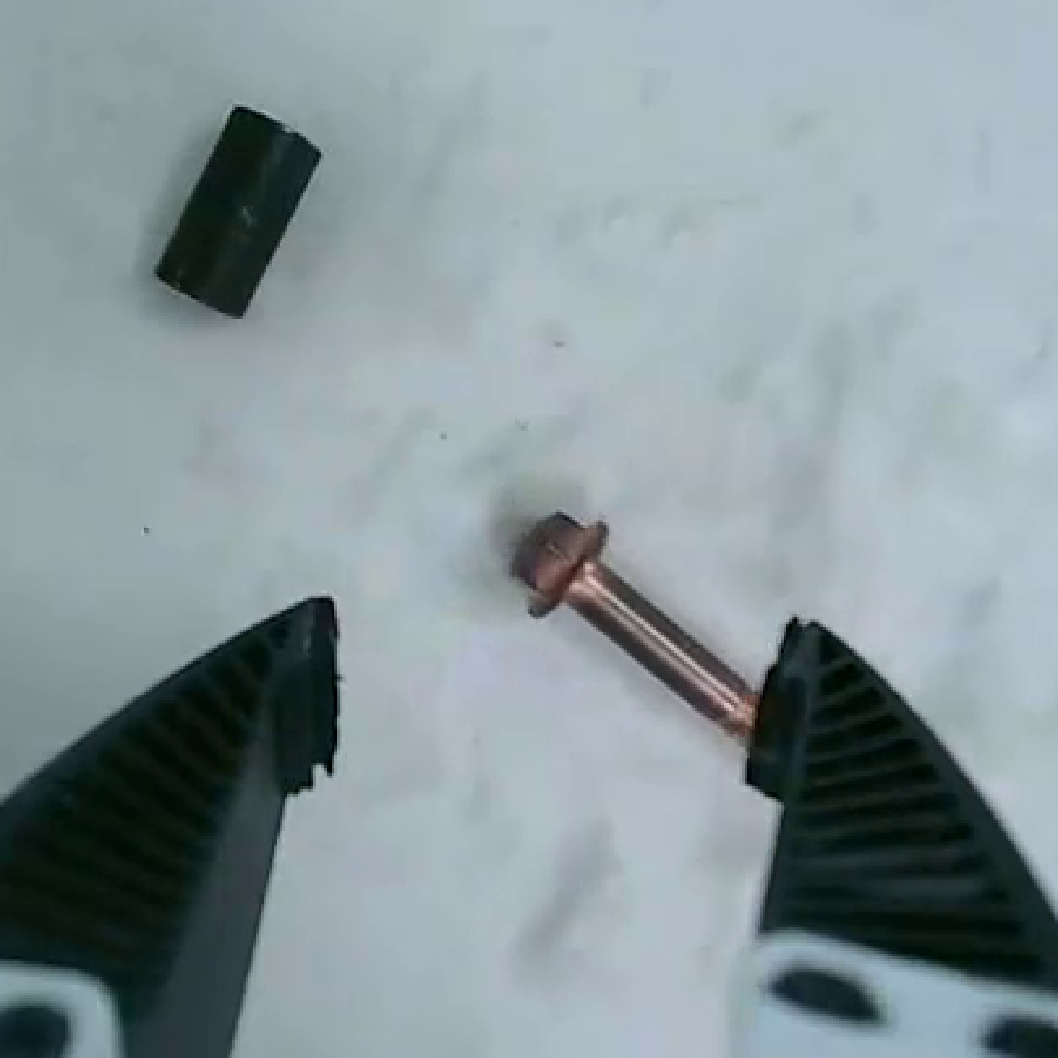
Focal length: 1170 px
Query: The sleeve width? Tell me briefly.
Result: Just about 1.9 centimeters.
Query: Camera distance of the bolt? Tell me briefly.
Result: It's about 22.3 centimeters away.
Query: How far away from the viewer does the sleeve sit? Tell me briefly.
Result: Roughly 22.2 centimeters.
Query: What would a ruler say the sleeve is, lengthwise? Tell me briefly.
Result: It's about 3.6 centimeters long.
